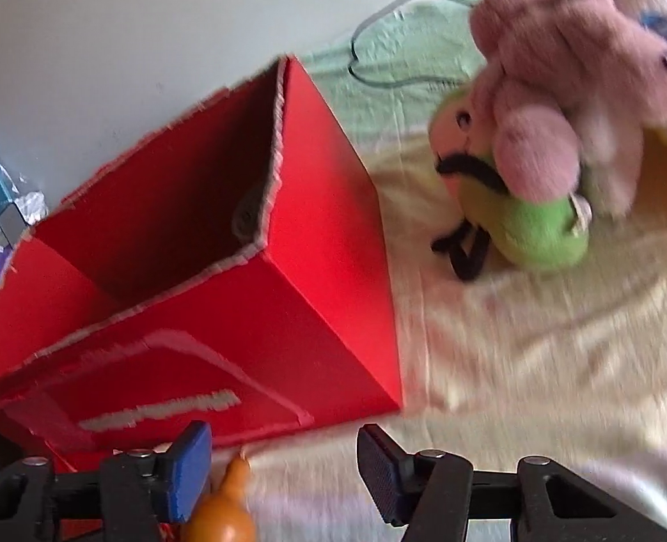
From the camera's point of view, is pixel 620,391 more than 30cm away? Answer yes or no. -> no
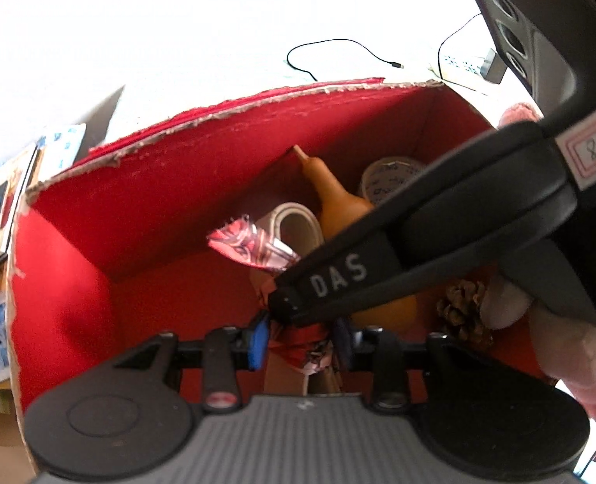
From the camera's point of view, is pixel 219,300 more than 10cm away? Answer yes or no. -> yes
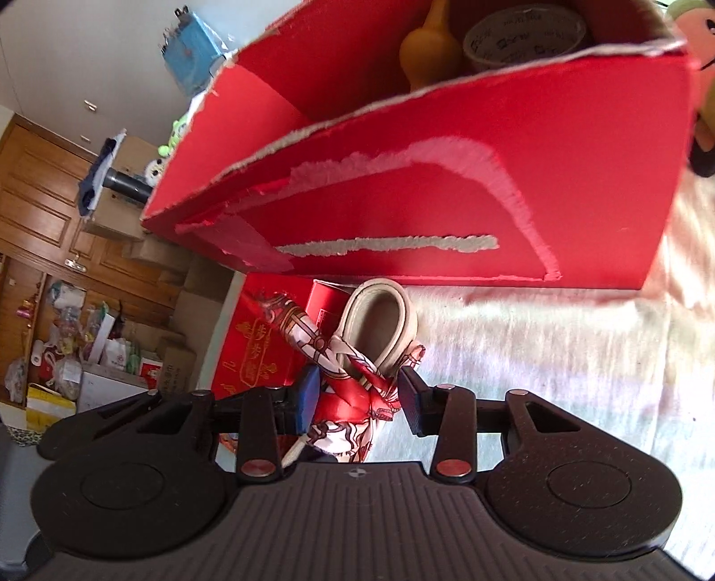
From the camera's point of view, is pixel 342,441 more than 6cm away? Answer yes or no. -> yes
